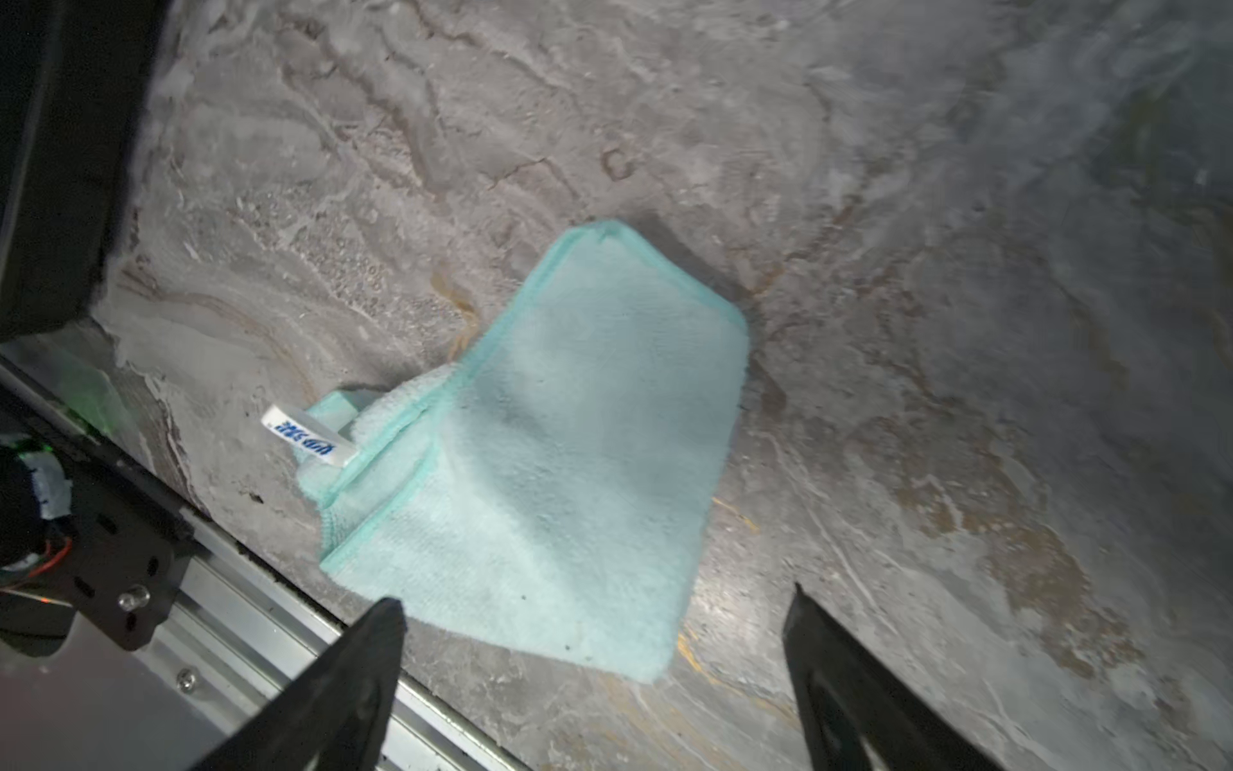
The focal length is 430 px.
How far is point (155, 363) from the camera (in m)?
0.230
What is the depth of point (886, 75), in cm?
16.5
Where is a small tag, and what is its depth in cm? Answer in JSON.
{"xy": [297, 429], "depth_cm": 17.0}
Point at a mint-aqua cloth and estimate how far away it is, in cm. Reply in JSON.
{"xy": [515, 507], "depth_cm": 15.7}
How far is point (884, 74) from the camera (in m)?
0.165
